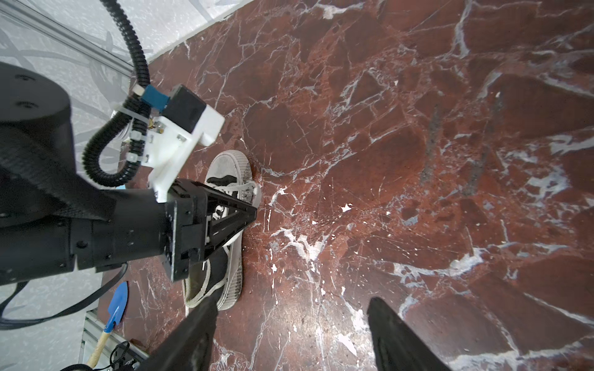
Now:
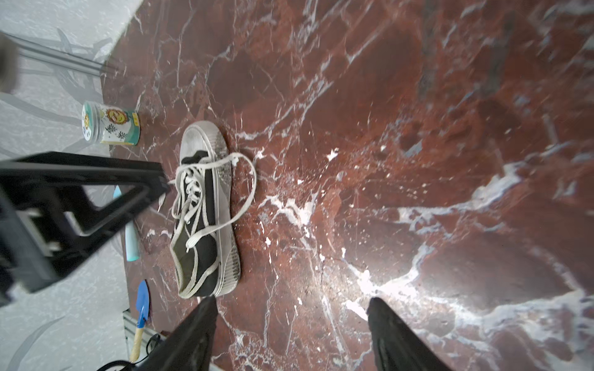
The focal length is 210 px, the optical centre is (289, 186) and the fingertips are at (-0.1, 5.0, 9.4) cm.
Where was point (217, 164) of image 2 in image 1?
[242, 191]
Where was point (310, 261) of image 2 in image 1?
[311, 293]
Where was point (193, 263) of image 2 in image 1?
[204, 275]
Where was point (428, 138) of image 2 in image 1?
[423, 215]
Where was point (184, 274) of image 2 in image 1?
[191, 284]
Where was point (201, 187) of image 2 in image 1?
[226, 208]
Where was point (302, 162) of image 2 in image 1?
[319, 207]
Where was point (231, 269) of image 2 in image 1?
[234, 287]
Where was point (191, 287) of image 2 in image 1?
[199, 298]
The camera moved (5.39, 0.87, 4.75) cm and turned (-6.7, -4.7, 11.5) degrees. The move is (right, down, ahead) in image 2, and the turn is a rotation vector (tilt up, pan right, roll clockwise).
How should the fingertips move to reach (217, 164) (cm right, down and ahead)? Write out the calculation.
In image 1: (242, 191)
Lens distortion: small
Without the rotation = (242, 191) rotated by (6.7, 4.7, -11.5) degrees = (259, 174)
Parallax in x = 259 - 217 = 42 px
Pixels from centre = 259 - 289 = -30 px
Depth = (focal length * move right - pixels from centre * move ahead) / parallax = (210 * 5.39 - (-30) * 4.75) / 42 = (1131.9 - (-142.5)) / 42 = 1274.4 / 42 = 30.3 cm
Right of the camera: about -10.3 cm
Down from the camera: about -2.9 cm
Offset = (right, down, depth) - fingertips = (-10.3, -2.9, 30.3) - (-0.1, 5.0, 9.4) = (-10.2, -7.9, 20.9) cm
Would the fingertips close on that exact spot? no
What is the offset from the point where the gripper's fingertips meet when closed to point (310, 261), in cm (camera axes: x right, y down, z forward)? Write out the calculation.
In image 1: (311, 293)
Lens distortion: small
Without the rotation = (311, 293) rotated by (6.7, 4.7, -11.5) degrees = (345, 257)
Parallax in x = 345 - 310 = 35 px
Pixels from centre = 345 - 289 = 56 px
Depth = (focal length * move right - pixels from centre * move ahead) / parallax = (210 * 5.39 - 56 * 4.75) / 35 = (1131.9 - 266) / 35 = 865.9 / 35 = 24.7 cm
Right of the camera: about 2.5 cm
Down from the camera: about 8.3 cm
Offset = (right, down, depth) - fingertips = (2.5, 8.3, 24.7) - (-0.1, 5.0, 9.4) = (2.6, 3.3, 15.3) cm
Would the fingertips close on that exact spot? no
